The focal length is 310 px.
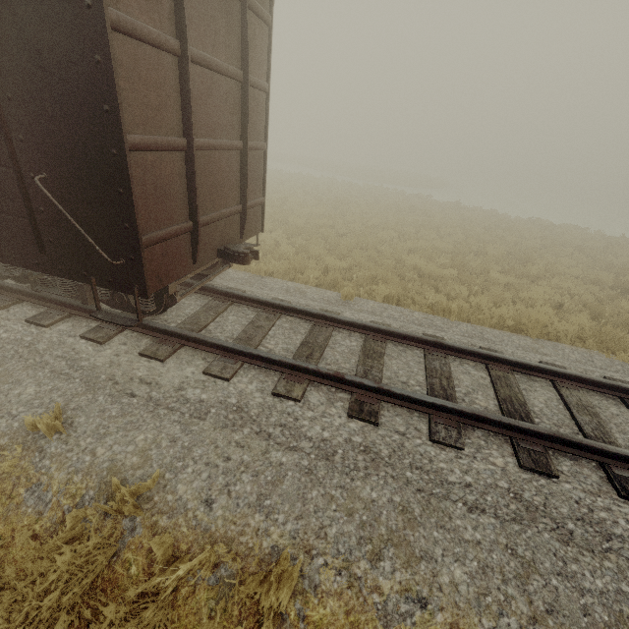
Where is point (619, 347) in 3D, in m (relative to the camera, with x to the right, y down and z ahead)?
(6.67, 0.72, 6.88)

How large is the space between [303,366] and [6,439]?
328cm

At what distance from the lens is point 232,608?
2578 millimetres

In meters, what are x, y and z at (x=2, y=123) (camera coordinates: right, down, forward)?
(-2.95, -1.81, 2.97)

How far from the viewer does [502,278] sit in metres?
9.62

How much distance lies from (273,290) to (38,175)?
4.40m

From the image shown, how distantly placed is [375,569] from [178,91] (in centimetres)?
500

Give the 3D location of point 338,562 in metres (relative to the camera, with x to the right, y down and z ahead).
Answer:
(0.21, 2.13, 2.70)

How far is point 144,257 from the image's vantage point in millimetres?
3352

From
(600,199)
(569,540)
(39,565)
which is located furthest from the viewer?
(600,199)

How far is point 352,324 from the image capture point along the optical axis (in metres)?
5.57

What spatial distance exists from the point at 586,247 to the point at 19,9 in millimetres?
21542

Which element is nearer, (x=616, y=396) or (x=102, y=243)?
(x=102, y=243)

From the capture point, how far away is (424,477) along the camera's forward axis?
3.38 metres

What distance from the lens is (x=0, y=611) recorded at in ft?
7.27

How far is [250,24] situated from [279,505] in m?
6.04

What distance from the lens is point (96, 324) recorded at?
16.1ft

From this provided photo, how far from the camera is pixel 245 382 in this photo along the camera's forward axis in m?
4.17

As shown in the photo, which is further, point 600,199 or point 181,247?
point 600,199

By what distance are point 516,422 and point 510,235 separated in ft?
48.5

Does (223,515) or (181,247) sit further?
(181,247)

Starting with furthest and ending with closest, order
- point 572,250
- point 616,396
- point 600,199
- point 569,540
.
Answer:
point 600,199, point 572,250, point 616,396, point 569,540

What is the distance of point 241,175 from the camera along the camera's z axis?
505cm
